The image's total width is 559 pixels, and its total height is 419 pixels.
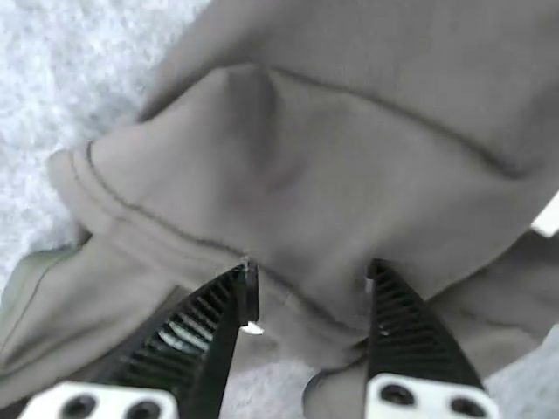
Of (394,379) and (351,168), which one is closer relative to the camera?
(394,379)

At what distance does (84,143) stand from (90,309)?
60 millimetres

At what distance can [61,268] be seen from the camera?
0.458 feet

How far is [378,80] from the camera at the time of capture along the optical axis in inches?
4.76

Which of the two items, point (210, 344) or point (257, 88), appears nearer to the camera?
point (210, 344)

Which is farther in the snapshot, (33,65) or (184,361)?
(33,65)

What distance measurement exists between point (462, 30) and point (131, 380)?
0.414 ft

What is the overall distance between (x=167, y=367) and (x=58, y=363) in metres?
0.09

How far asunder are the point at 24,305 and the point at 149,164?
72mm

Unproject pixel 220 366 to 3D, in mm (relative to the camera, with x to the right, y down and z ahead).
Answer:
(-12, 40, 100)

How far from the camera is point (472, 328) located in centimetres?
13.8

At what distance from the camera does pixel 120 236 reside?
134mm

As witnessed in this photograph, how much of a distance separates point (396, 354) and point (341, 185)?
0.06m

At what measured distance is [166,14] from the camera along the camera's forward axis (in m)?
0.12

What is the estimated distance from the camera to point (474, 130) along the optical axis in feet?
0.41

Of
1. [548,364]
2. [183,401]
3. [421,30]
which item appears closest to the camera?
[183,401]

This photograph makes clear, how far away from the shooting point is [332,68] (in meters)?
0.12

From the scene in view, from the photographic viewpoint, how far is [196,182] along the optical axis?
126mm

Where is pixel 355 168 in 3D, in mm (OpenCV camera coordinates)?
(28, -12, 128)

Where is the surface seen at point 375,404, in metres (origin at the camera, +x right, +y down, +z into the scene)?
(0.019, 0.035, 0.071)

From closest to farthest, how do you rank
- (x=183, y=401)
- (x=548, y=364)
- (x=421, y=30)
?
(x=183, y=401), (x=421, y=30), (x=548, y=364)

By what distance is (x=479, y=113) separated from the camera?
122mm

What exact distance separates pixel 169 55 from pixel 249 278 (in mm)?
74
